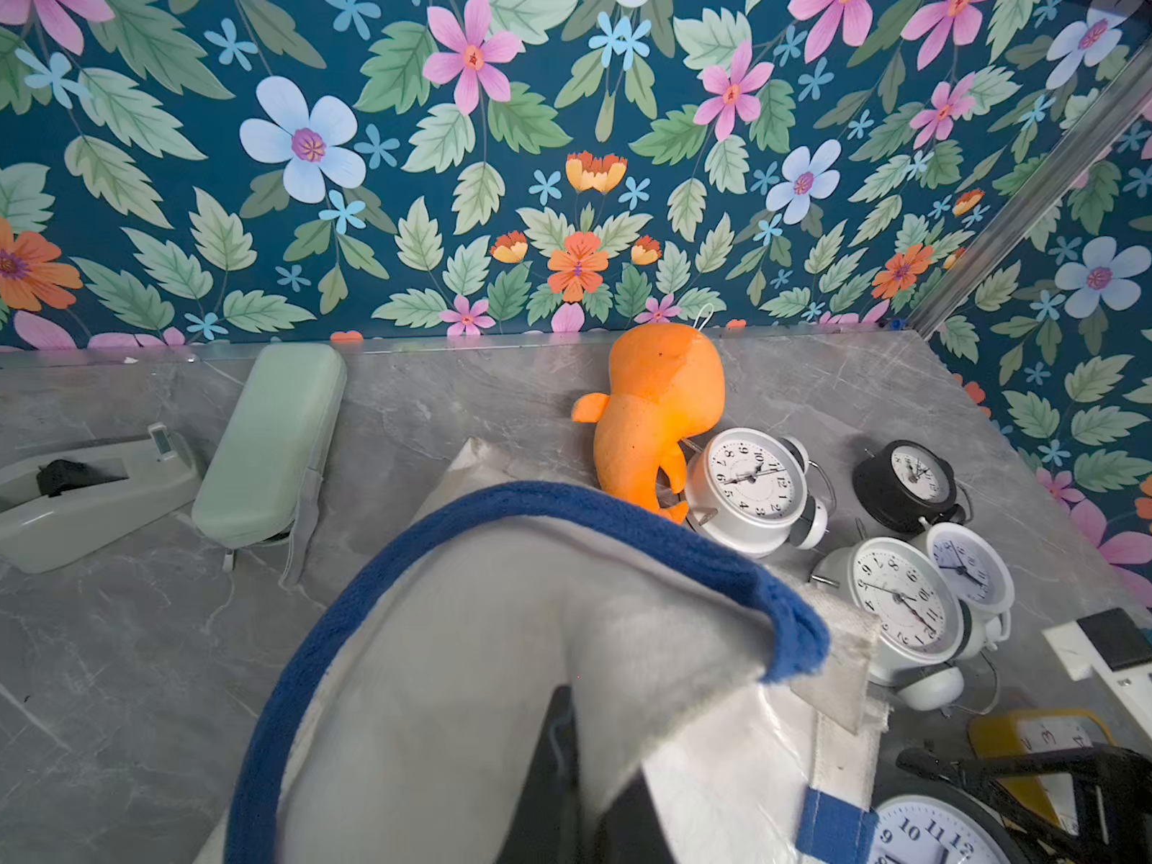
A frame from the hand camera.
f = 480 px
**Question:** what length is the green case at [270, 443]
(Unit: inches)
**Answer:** I'd say 6.6 in.

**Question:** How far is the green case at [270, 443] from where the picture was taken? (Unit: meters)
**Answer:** Approximately 0.383 m.

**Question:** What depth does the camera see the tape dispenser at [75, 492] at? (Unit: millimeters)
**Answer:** Estimated at 334 mm.

